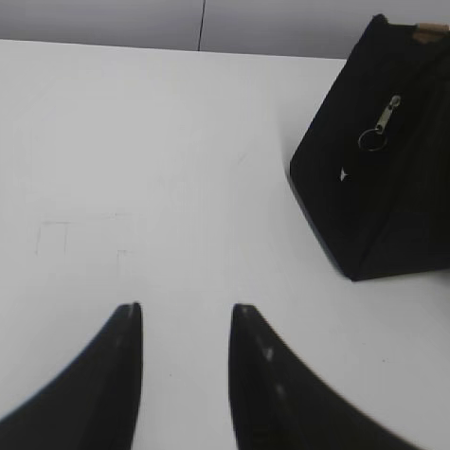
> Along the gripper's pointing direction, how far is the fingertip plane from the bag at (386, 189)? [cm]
around 25.0 centimeters
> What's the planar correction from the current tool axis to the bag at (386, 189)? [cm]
15.8 centimeters right, then 3.8 centimeters down
